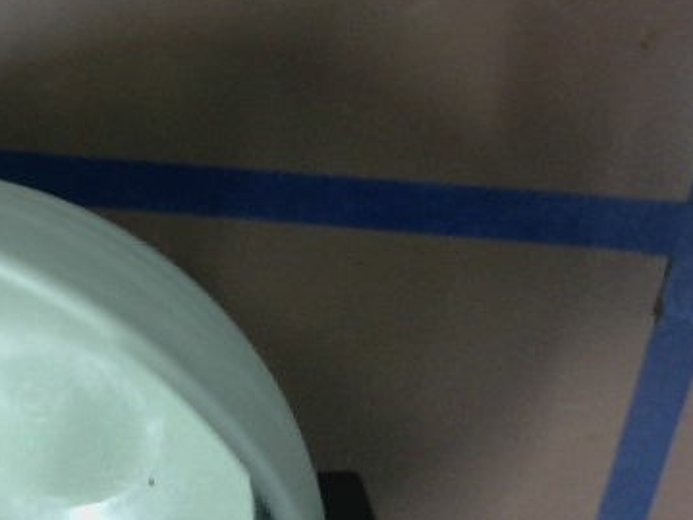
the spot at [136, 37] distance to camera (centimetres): 14.5
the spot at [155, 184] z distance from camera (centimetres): 15.8
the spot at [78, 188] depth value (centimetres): 15.8
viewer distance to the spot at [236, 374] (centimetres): 12.8
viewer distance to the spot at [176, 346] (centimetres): 11.7
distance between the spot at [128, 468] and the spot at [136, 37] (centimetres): 8.4
